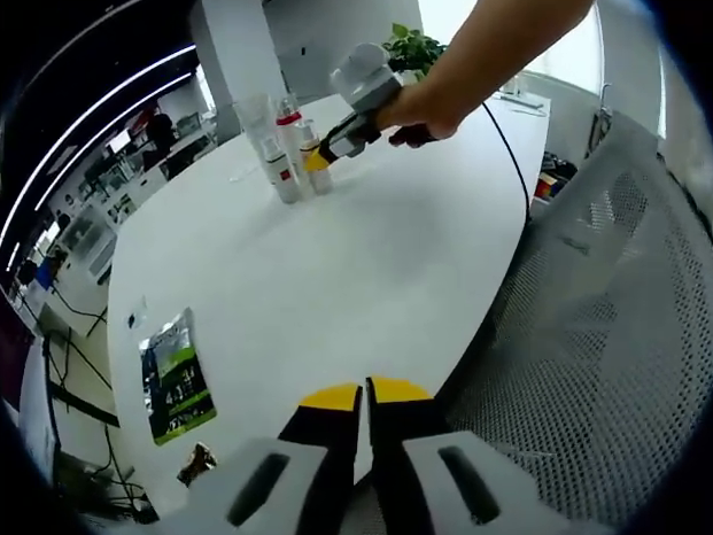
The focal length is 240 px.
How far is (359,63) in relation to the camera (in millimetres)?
186

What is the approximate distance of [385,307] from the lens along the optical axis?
0.23m

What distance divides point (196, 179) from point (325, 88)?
279.5 centimetres

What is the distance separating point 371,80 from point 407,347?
0.887 ft

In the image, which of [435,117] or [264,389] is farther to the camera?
[435,117]

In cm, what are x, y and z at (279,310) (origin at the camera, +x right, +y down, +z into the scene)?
(-8.1, 4.5, 24.3)

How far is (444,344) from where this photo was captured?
19.0cm

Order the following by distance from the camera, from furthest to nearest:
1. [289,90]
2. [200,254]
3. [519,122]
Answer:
[289,90] > [519,122] > [200,254]

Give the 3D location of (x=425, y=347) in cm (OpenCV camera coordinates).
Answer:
(5.8, 6.8, 19.2)

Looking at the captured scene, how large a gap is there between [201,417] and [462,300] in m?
0.29

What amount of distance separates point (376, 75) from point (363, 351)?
11.03 inches

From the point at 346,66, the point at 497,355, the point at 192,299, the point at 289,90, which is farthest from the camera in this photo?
the point at 289,90

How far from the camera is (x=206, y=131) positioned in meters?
1.89

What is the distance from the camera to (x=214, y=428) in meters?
0.16

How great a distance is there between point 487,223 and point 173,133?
13.093 ft

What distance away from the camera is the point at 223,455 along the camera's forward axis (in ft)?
0.48

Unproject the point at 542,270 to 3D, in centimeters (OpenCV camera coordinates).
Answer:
(18.1, 0.3, 18.5)

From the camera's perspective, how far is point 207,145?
2095 millimetres

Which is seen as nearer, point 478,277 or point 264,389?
point 264,389

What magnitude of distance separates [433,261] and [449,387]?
132 mm

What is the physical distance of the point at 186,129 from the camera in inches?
96.30

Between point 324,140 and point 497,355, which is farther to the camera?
point 324,140

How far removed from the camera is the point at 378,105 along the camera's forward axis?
0.23 metres
